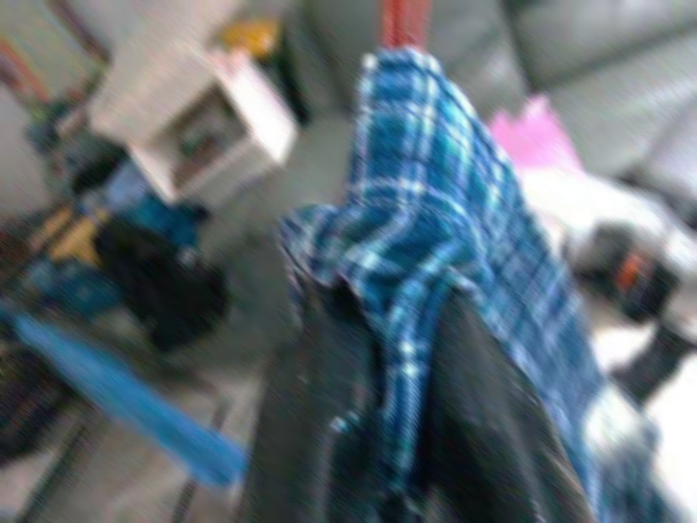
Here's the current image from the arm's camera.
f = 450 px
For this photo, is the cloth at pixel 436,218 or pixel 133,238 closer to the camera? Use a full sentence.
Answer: For the cloth at pixel 436,218 versus pixel 133,238, closer to the camera is the cloth at pixel 436,218.
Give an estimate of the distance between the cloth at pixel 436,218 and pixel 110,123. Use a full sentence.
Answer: The straight-line distance between the cloth at pixel 436,218 and pixel 110,123 is 132.5 centimetres.
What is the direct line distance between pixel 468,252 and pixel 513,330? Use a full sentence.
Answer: The estimated distance from pixel 513,330 to pixel 468,252 is 6.9 centimetres.
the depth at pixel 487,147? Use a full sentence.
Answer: The depth at pixel 487,147 is 10.1 centimetres.
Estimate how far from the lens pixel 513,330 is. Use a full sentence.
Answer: The z-distance from the camera to pixel 513,330 is 13.7 centimetres.
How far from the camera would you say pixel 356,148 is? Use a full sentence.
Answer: Looking through the camera, pixel 356,148 is about 8.9 centimetres away.
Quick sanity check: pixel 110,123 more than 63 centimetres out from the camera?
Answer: yep
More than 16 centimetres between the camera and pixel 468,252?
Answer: nope
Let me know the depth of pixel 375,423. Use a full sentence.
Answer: The range from the camera to pixel 375,423 is 6.0 centimetres.
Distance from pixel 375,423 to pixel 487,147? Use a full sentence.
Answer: The distance of pixel 487,147 from pixel 375,423 is about 6.9 centimetres.
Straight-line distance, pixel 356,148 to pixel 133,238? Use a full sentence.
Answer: In the real scene, pixel 356,148 and pixel 133,238 are separated by 92.8 centimetres, point to point.
